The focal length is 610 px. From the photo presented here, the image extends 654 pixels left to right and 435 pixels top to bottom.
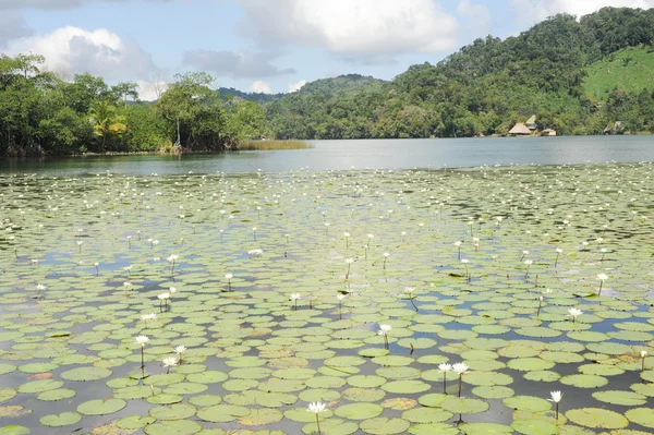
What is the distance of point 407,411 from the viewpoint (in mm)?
4262

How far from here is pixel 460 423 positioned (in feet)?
13.4

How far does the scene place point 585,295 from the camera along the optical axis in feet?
23.3

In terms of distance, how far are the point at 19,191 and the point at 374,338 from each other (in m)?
20.1

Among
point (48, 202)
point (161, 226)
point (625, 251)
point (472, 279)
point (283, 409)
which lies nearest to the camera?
point (283, 409)

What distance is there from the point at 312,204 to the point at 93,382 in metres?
12.2

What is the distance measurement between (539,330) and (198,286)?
4238 mm

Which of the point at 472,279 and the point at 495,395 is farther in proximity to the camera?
the point at 472,279

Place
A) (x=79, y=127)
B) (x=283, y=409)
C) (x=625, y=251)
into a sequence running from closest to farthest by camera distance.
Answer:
(x=283, y=409), (x=625, y=251), (x=79, y=127)

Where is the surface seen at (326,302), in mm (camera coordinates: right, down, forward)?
(-6, 989, 7078)

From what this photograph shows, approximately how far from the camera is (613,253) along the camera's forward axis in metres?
9.36

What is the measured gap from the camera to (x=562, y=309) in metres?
6.63

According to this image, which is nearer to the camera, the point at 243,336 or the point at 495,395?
the point at 495,395

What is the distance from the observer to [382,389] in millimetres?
4637

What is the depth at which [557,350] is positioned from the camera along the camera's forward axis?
213 inches

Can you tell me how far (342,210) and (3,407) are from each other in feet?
37.1

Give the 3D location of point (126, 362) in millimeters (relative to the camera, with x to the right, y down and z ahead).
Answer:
(-1743, 1263, 5305)

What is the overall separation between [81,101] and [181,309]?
69.1m

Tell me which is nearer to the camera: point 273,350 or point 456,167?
point 273,350

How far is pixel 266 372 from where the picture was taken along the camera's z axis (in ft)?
16.5

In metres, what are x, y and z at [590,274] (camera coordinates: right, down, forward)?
(3.52, 0.76, 8.15)

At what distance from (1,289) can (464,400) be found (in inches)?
245

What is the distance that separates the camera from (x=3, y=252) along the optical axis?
1034 cm
